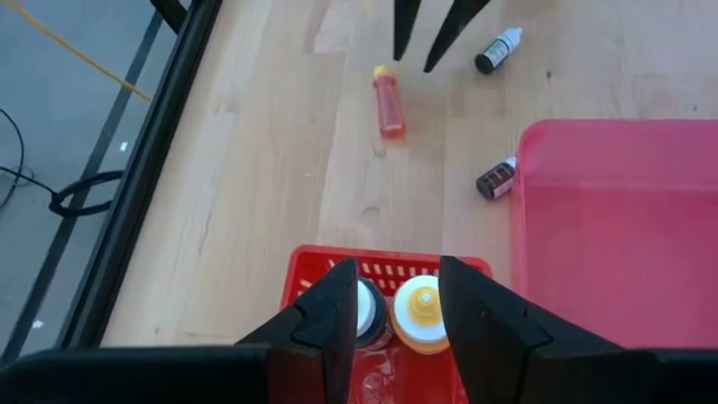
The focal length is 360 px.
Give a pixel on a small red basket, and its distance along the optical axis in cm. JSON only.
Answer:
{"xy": [388, 267], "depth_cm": 20.8}

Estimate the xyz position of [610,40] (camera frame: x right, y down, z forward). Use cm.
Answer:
(20.3, -13.4, 29.3)

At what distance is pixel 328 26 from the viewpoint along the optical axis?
358mm

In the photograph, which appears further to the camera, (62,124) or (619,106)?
(62,124)

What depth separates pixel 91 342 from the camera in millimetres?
266

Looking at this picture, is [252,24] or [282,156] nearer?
[282,156]

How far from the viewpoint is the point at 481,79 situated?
0.30 meters

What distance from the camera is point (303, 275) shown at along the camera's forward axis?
0.701ft

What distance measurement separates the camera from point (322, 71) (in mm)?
338

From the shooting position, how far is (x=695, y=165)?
21.8 cm

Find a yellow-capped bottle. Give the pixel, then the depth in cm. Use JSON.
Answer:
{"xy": [420, 313], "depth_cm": 14.5}

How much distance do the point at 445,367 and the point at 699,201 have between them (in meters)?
0.20

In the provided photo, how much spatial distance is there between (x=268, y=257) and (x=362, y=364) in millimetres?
104

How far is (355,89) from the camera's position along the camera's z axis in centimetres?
32.2

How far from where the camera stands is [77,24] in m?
1.94

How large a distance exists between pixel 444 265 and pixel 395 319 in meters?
0.06

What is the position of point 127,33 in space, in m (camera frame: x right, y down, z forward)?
(-1.193, -0.876, 1.827)

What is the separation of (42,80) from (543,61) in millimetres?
2358

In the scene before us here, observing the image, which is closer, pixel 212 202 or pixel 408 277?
pixel 408 277

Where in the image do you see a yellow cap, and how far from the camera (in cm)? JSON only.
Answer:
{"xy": [385, 71], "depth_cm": 31.2}

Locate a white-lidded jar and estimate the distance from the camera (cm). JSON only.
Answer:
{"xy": [367, 311], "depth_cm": 15.4}
